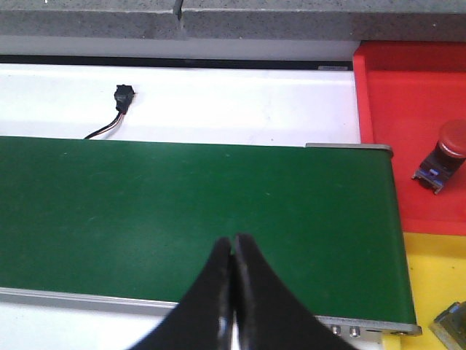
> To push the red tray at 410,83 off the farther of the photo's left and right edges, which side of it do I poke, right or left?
Right.
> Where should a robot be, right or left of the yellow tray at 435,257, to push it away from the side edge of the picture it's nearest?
Right.
